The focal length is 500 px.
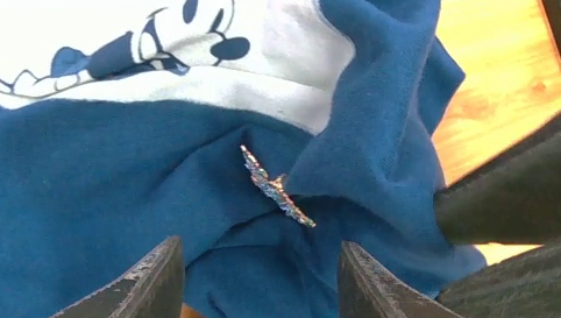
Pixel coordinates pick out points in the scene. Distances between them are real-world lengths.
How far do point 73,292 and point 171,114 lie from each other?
0.076m

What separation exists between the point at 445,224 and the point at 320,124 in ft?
0.248

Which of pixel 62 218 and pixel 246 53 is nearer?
pixel 62 218

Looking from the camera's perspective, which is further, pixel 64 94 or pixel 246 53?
pixel 246 53

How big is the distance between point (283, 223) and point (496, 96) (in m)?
0.160

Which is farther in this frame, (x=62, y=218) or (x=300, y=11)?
(x=300, y=11)

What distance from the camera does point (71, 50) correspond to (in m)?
0.195

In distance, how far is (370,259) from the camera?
12.6 cm

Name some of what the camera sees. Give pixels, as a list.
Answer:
- brooch [275, 186]

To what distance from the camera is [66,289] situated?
172 millimetres

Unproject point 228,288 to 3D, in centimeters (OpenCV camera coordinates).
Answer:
(-2.0, 5.0, 19.3)

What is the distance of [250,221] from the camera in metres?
0.203

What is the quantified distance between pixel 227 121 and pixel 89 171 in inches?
2.28

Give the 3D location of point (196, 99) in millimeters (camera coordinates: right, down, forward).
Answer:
(-34, -24, 204)

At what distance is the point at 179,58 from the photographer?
0.658 feet

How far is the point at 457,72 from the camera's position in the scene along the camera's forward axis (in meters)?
0.271

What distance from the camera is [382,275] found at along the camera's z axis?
114 millimetres

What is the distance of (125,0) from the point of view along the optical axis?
212mm
